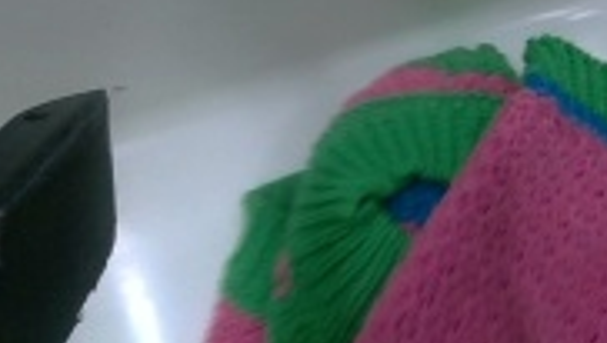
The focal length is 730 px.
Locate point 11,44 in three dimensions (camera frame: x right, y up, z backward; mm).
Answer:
(-62, 27, -151)

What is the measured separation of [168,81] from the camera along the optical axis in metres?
0.182

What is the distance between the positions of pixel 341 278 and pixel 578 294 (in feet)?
0.151

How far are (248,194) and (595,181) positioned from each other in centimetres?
8.2

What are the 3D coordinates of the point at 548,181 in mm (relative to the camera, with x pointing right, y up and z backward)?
(46, -2, -137)

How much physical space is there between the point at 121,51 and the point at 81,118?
8.2 centimetres

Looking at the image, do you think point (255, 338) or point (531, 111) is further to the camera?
point (255, 338)

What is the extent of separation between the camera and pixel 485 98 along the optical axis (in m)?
0.161

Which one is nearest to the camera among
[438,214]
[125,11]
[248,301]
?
[438,214]

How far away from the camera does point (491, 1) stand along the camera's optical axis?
7.41 inches

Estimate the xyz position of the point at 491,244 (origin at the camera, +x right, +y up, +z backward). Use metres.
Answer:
(0.033, -0.013, -0.130)

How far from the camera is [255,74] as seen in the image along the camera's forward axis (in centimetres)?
19.0

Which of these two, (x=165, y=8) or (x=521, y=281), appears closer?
(x=521, y=281)

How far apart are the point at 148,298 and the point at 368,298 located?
6.3cm

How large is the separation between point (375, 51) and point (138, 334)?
3.71 inches

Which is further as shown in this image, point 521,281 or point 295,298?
point 295,298

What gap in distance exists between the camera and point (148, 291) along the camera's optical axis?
0.607ft

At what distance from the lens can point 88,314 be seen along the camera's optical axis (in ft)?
0.607

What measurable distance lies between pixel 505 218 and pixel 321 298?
4.2cm

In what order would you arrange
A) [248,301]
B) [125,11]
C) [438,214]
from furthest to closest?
1. [248,301]
2. [125,11]
3. [438,214]

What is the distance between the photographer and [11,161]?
7.6 cm

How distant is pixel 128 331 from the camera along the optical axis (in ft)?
0.601

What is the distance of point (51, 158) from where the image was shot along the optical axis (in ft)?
0.260
